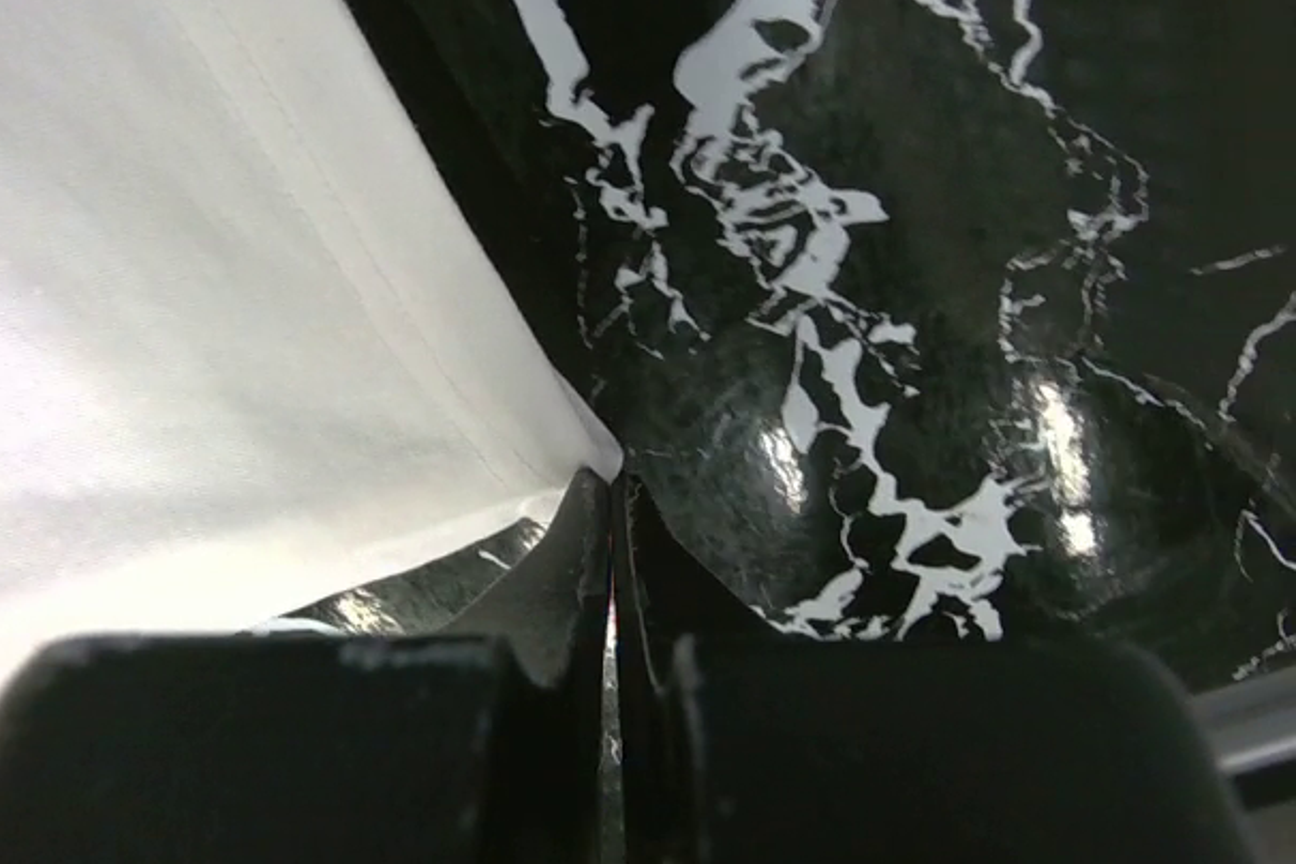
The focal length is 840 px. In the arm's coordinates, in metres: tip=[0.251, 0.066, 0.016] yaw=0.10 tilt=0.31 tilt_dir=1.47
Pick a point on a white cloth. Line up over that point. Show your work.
White cloth: at (238, 377)
Going straight down, the gripper lands at: (606, 457)
Gap right in the image ≈ -0.062 m
Gap up in the image ≈ 0.023 m
Image right, in the arm's axes = (cos(yaw), sin(yaw)) = (cos(0.10), sin(0.10)) = (0.995, 0.100)
Image up, in the arm's axes = (-sin(yaw), cos(yaw)) = (-0.100, 0.995)
Move = gap right × image right + gap up × image up = -0.062 × (0.995, 0.100) + 0.023 × (-0.100, 0.995) = (-0.064, 0.017) m
Goal = tip + move = (0.251, 0.066) + (-0.064, 0.017) = (0.187, 0.083) m
Length of the move = √((-0.064)² + 0.017²) = 0.066 m
Lined up to begin with (within 0.02 m)? 0.066 ≥ 0.02, so no
